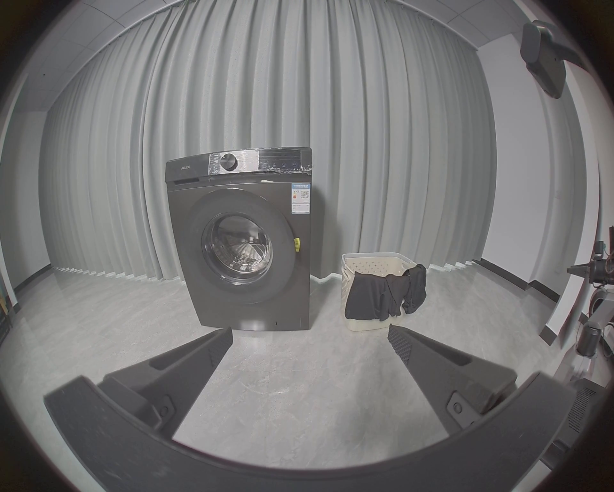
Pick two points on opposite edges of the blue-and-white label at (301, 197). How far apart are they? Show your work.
Actual size: about 11.0 cm
Opposite edges: (301, 183), (301, 213)
Size in pixels = 213 - 183 = 30 px
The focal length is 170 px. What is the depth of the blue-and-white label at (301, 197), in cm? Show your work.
Depth = focal length * actual size / size in pixels = 170 * 11.0 / 30 = 62.3 cm
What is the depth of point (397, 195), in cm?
116.8
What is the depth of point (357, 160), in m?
1.05
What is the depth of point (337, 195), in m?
1.19
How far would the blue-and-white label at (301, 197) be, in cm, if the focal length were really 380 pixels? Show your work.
Depth = focal length * actual size / size in pixels = 380 * 11.0 / 30 = 139.3 cm
